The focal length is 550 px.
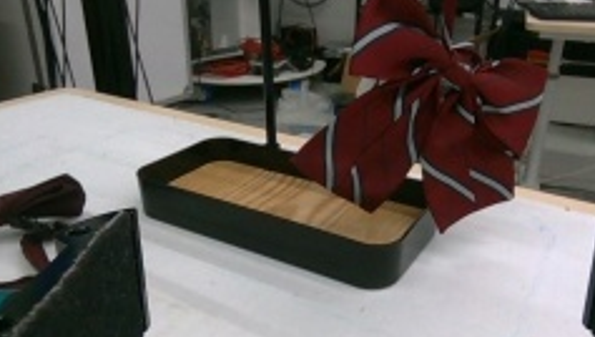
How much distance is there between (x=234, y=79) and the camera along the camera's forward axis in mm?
2834

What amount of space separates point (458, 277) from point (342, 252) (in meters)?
0.073

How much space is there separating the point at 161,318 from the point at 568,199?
1.178 feet

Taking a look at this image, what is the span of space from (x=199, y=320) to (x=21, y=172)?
271 mm

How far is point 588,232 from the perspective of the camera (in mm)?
367

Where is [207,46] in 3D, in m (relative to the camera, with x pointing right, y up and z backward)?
(-0.493, 0.663, -3.073)

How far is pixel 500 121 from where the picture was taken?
30.7cm

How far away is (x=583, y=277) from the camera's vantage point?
0.316 m

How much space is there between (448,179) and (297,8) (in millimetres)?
3321

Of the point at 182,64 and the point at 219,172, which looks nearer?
the point at 219,172

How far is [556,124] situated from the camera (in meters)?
2.683

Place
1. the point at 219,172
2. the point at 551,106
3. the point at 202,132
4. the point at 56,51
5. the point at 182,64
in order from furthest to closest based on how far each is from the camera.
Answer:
the point at 182,64
the point at 551,106
the point at 56,51
the point at 202,132
the point at 219,172

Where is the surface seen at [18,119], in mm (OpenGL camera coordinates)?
(-302, 52, -604)

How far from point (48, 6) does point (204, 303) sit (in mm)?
1223

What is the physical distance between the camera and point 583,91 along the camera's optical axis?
1703 millimetres

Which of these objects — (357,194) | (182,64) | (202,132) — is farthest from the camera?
(182,64)

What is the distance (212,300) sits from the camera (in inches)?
11.76

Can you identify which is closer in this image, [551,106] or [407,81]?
[407,81]

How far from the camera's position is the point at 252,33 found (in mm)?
3177

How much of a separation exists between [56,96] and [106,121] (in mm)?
144

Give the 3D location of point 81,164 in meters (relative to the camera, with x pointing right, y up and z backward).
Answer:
(-0.189, 0.003, -0.483)

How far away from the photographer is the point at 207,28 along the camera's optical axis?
3096mm

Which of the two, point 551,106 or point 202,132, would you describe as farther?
point 551,106
